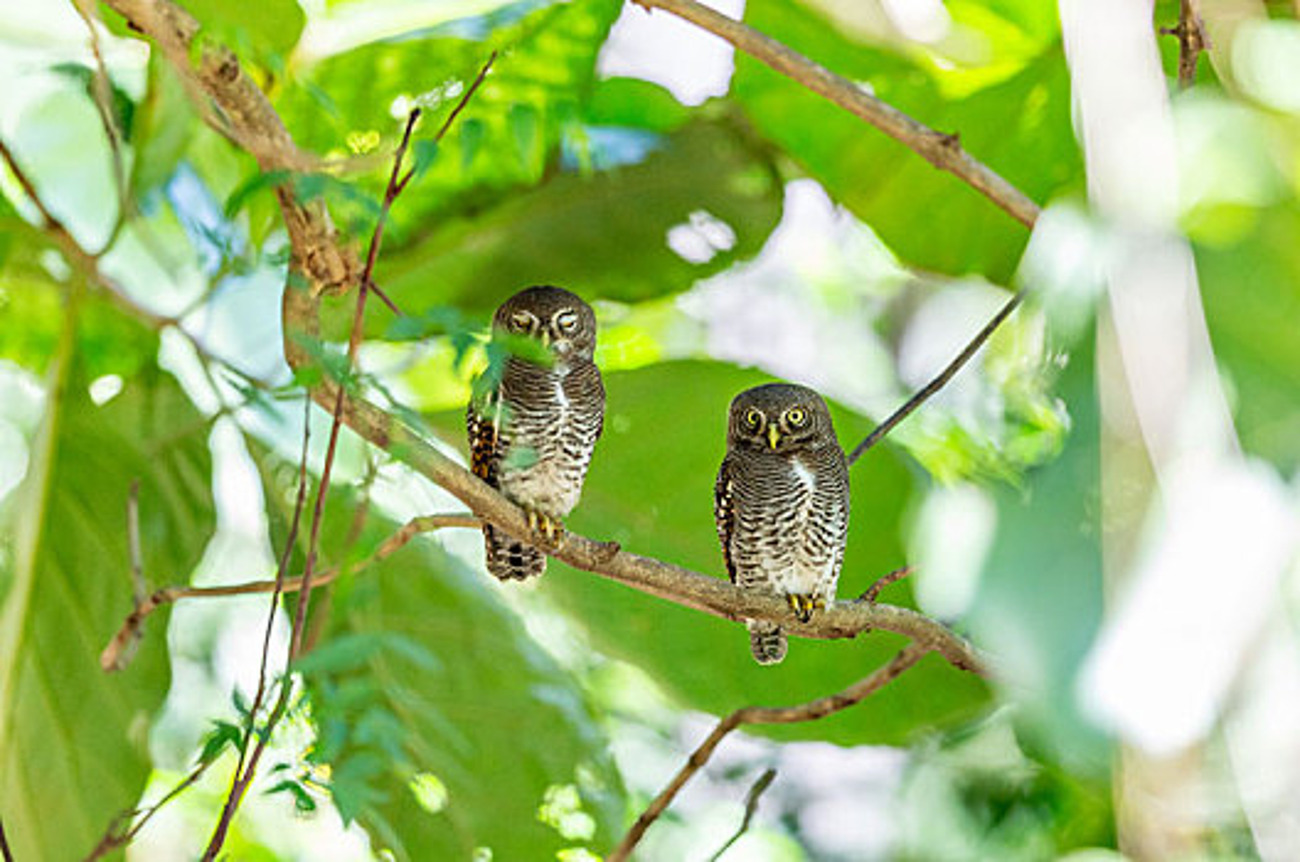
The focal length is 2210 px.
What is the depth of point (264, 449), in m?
1.52
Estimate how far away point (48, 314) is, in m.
1.48
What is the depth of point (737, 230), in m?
1.54
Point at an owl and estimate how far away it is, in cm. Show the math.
Pixel: (537, 422)
Edges: (520, 580), (552, 289)
Size in pixels = sqrt((552 - 520)**2 + (580 - 289)**2) = 293 px
Physical size ~ 19.0 cm
Depth = focal length * physical size / size in pixels = 2210 * 19.0 / 293 = 143.3 cm
